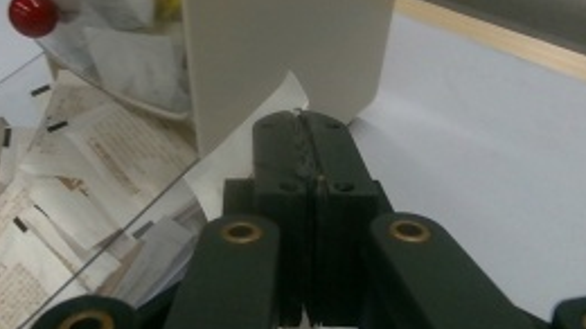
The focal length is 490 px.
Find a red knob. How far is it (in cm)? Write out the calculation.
Pixel: (32, 10)
Endpoints: (10, 14), (57, 14)
Size in pixels = 57 - 10 = 47 px
Actual size: about 1.7 cm
Distance = focal length * actual size / size in pixels = 490 * 1.7 / 47 = 17.7 cm
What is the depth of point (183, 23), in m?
0.158
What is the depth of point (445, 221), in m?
0.271
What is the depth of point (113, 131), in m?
0.225
